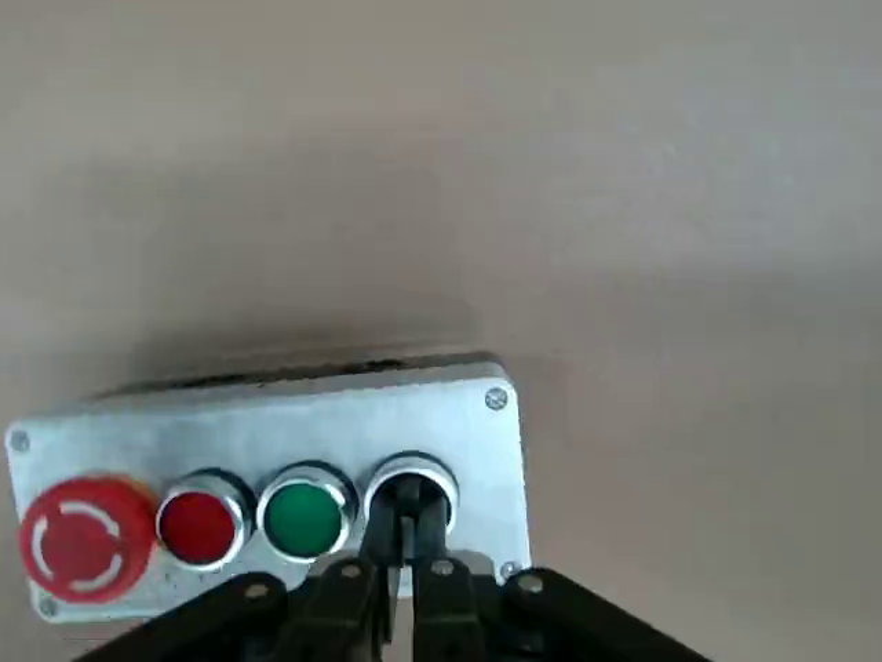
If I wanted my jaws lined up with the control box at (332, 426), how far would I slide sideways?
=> Left: 26mm
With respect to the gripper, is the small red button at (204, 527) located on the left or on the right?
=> Left
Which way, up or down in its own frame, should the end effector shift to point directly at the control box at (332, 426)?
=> Up
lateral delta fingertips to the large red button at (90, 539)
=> Left: 95mm
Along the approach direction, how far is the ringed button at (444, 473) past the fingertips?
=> 7mm
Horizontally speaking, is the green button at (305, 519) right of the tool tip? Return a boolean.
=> False
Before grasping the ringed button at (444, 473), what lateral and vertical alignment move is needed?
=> Right: 9mm / up: 12mm
